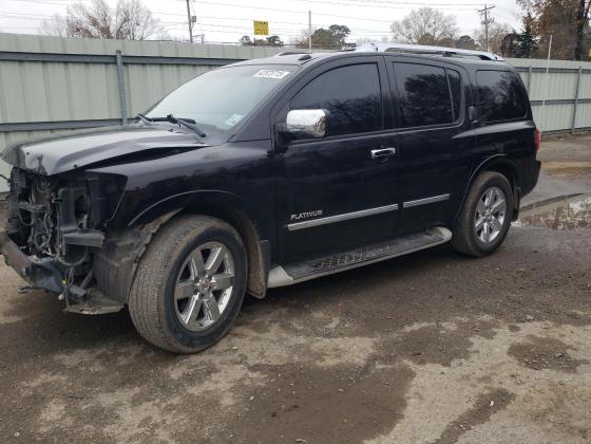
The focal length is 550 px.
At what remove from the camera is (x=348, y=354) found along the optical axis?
3.67m

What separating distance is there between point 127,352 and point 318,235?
161 cm

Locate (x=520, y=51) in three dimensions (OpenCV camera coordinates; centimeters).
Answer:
(1513, -1145, 3742)

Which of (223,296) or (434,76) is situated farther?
(434,76)

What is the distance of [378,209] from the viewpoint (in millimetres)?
4620

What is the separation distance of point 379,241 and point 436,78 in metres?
1.62

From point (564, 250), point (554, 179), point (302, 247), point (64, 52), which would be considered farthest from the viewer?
point (554, 179)

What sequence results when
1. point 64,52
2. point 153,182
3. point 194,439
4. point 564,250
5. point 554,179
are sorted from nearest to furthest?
1. point 194,439
2. point 153,182
3. point 564,250
4. point 64,52
5. point 554,179

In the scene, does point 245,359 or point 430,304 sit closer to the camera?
point 245,359

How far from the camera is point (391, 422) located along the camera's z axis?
2944mm

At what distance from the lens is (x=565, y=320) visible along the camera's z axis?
4.22 meters

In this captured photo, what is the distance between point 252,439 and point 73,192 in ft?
5.78

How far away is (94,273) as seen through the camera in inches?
136

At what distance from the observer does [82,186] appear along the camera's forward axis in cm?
329

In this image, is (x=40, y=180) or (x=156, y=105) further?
(x=156, y=105)

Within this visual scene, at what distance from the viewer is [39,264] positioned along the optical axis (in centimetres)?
330

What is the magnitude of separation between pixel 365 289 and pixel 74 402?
8.52 feet

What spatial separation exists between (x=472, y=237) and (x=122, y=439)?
12.9ft

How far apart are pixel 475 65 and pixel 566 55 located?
3484 centimetres

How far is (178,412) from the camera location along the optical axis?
3008mm

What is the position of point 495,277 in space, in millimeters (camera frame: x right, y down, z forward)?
(1861, 515, 5196)

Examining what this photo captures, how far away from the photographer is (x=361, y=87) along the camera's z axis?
14.7ft

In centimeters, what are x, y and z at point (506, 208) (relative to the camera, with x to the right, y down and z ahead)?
(222, -14, 587)
